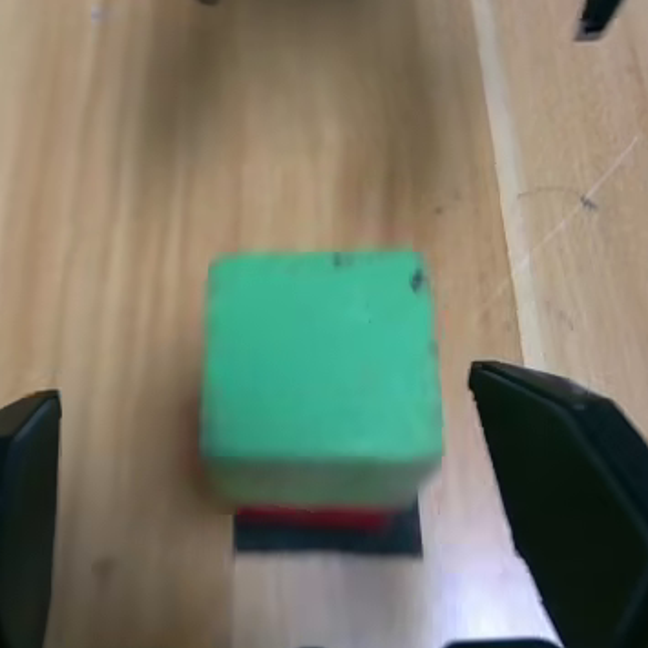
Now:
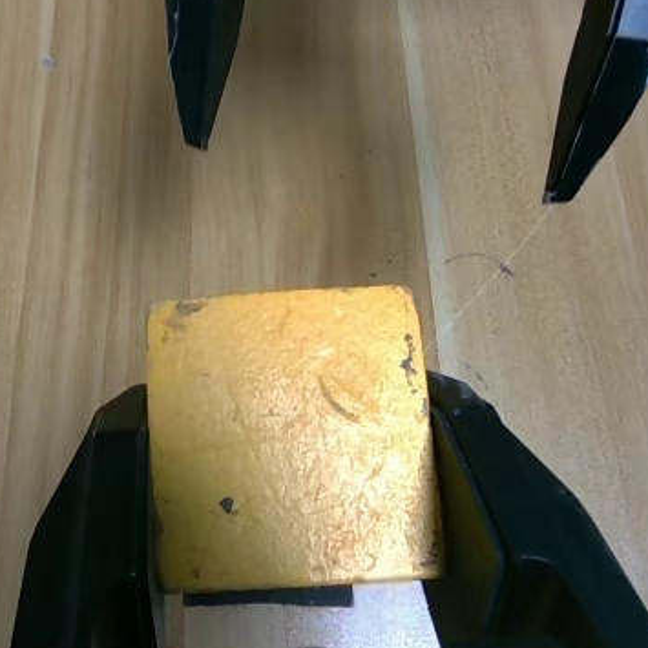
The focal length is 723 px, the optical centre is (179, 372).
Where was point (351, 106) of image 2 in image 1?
[412, 43]
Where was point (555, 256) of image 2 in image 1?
[645, 187]
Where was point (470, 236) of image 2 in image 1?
[546, 169]
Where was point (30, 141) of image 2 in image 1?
[76, 91]
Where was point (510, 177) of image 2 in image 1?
[590, 108]
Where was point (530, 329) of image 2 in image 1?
[618, 264]
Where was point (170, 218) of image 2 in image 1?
[221, 161]
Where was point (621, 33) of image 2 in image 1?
out of view
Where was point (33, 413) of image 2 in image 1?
[78, 360]
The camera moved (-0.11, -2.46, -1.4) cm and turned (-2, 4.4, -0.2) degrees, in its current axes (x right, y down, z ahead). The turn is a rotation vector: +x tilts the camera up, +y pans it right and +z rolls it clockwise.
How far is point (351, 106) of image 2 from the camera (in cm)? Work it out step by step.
Same point in image 1: (412, 43)
Lens distortion: small
Corrected for the turn = (412, 43) rotated by (2, -4.4, 0.2) degrees = (357, 20)
Disparity in y = 20 - 106 = -86 px
Pixels from centre = 20 - 372 = -352 px
Depth = (focal length · move down - pixels from centre · move ahead) / disparity = (723 · (-2.46) - (-352) · (-1.4)) / (-86) = (-1778.58 - 492.8) / (-86) = -2271.38 / (-86) = 26.4 cm
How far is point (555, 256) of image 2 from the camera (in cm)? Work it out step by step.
Same point in image 1: (645, 187)
Lens distortion: small
Corrected for the turn = (645, 187) rotated by (2, -4.4, 0.2) degrees = (574, 170)
Disparity in y = 170 - 256 = -86 px
Pixels from centre = 170 - 372 = -202 px
Depth = (focal length · move down - pixels from centre · move ahead) / disparity = (723 · (-2.46) - (-202) · (-1.4)) / (-86) = (-1778.58 - 282.8) / (-86) = -2061.38 / (-86) = 24.0 cm
